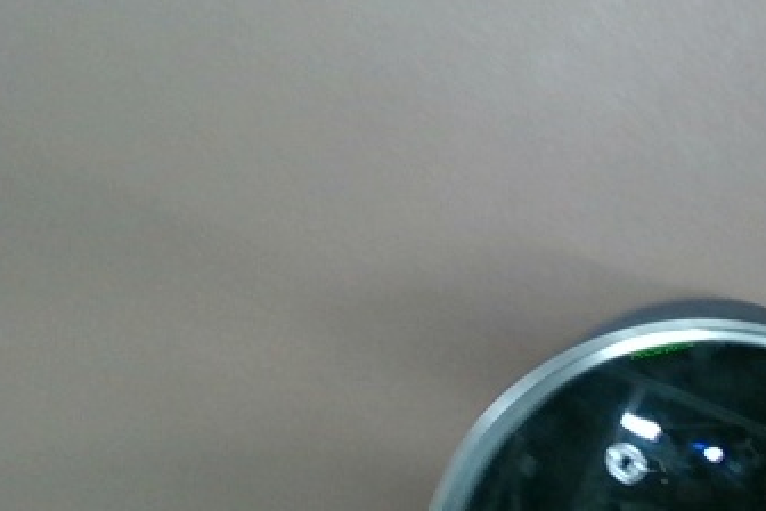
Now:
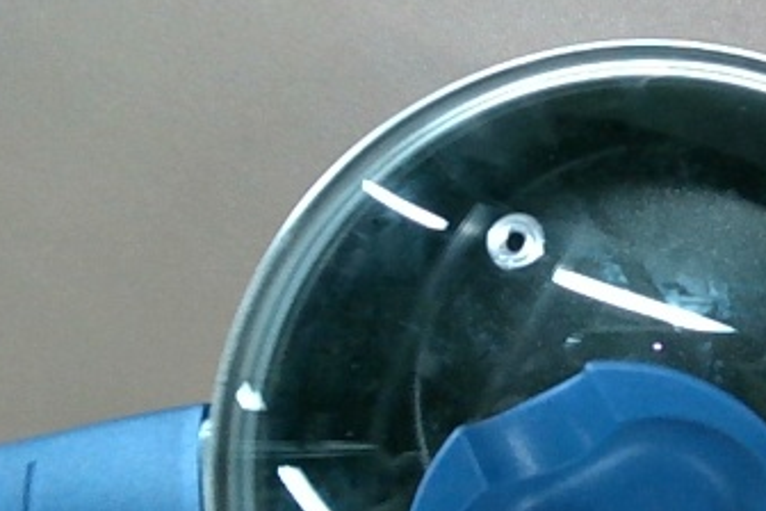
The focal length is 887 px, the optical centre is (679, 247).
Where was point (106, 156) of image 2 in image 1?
[273, 321]
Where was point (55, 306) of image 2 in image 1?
[240, 434]
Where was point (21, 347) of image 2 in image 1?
[215, 465]
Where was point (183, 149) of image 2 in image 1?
[333, 316]
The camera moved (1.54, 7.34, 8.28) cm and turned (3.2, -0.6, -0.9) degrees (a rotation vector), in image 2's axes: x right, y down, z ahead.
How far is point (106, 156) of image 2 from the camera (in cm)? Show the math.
Same point in image 1: (273, 321)
Lens distortion: small
With the camera's turn undone = (273, 321) rotated by (-3.2, 0.6, 0.9) degrees = (280, 364)
Parallax in y = 364 − 156 = 208 px
Pixels from centre = 364 − 247 = 117 px
Depth = (focal length × move down − pixels from centre × move ahead) ÷ parallax = (887 × 7.34 − 117 × 8.28) ÷ 208 = (6510.58 − 968.76) ÷ 208 = 5541.82 ÷ 208 = 26.6 cm
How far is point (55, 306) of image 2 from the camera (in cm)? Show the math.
Same point in image 1: (240, 434)
Lens distortion: too large to triangulate
Estimated depth ≈ 26.4 cm
